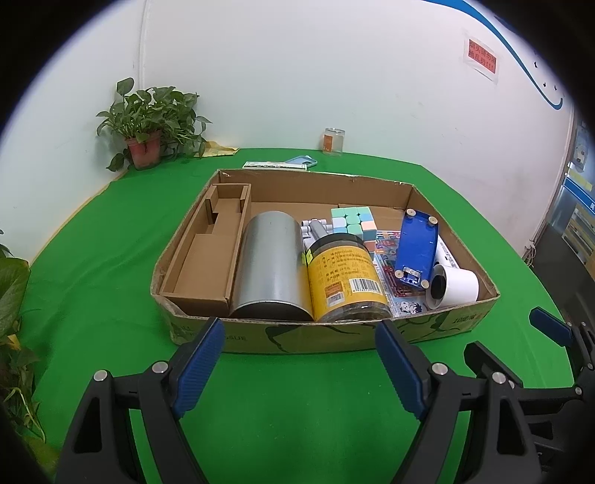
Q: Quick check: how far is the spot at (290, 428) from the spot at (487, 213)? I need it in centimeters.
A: 170 cm
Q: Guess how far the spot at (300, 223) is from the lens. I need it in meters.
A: 0.44 m
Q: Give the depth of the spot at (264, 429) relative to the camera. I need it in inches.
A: 7 in
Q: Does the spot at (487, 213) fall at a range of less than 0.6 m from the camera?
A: Nope
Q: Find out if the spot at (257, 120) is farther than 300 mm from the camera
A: Yep
